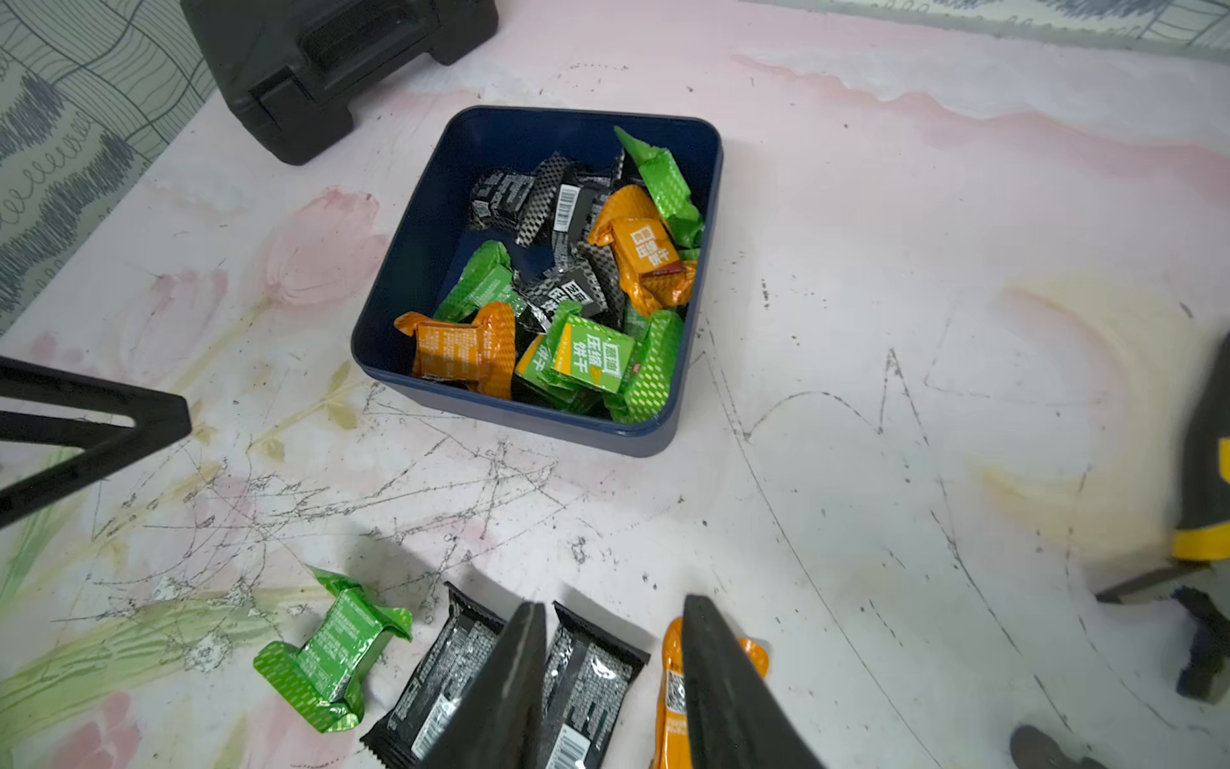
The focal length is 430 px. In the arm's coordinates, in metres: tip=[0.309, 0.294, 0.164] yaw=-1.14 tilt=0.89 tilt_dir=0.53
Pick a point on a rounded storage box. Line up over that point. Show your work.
Rounded storage box: pixel (417, 267)
Spot straight below the gripper: (645, 602)
Gap right in the picture ≈ -0.142 m
Gap up in the picture ≈ 0.184 m
Picture right, in the arm's axes = (cos(yaw), sin(yaw)) = (cos(-1.14), sin(-1.14)) = (0.418, -0.909)
Picture up, in the arm's axes = (-sin(yaw), cos(yaw)) = (0.909, 0.418)
Move = gap right · picture right + gap up · picture up = -0.142 · (0.418, -0.909) + 0.184 · (0.909, 0.418) = (0.108, 0.206) m
New position = tip + move = (0.309, 0.294) + (0.108, 0.206) = (0.417, 0.500) m
Length of the move = √(0.108² + 0.206²) = 0.233 m
Lined up already (within 0.02 m)? 0.233 ≥ 0.02, so no
